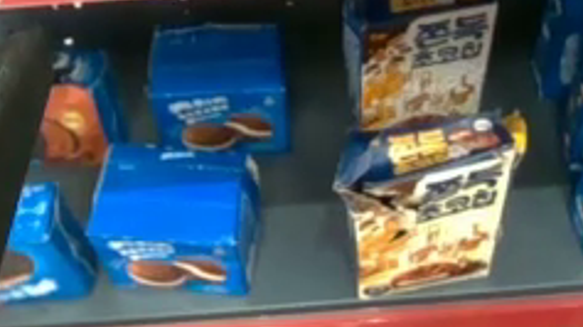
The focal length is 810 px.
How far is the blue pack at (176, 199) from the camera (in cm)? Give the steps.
Physical size ≈ 10.4 cm
Opposite edges: (169, 288), (180, 150)
Size in pixels = √((180 − 169)² + (288 − 150)²) = 138 px
Distance = focal length × physical size ÷ size in pixels = 810 × 10.4 ÷ 138 = 61.0 cm
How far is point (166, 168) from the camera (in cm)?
57.7
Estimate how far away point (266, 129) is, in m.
0.66
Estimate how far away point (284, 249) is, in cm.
62.8
